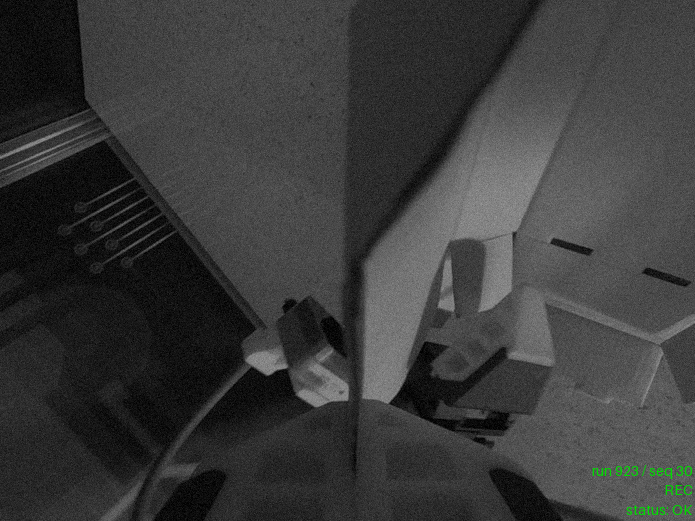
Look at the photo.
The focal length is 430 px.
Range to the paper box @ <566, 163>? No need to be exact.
About 189 millimeters.
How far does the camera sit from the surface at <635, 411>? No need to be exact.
278 millimeters from the camera.
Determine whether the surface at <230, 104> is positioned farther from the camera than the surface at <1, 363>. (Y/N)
N
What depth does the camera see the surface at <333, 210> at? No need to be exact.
372 millimeters.
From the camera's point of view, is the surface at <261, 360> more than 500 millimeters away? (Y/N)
N
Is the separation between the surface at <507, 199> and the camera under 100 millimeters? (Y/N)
N
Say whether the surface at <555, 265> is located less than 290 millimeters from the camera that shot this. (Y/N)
Y
